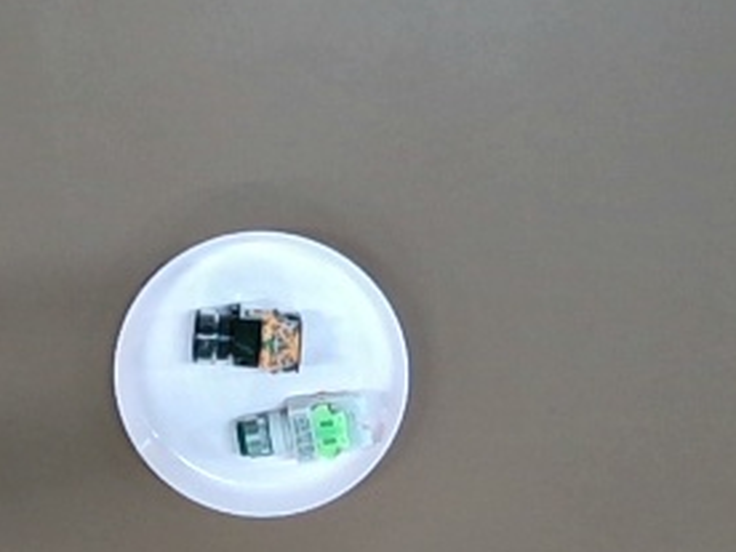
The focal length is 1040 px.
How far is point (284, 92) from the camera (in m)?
0.635
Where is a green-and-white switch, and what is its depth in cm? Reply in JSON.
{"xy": [308, 428], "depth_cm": 64.6}
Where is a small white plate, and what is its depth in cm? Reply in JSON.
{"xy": [172, 409], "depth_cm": 66.3}
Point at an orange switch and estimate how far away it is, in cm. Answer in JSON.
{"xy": [254, 337], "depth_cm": 64.4}
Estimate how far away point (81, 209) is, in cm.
65.1
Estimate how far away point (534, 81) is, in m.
0.630
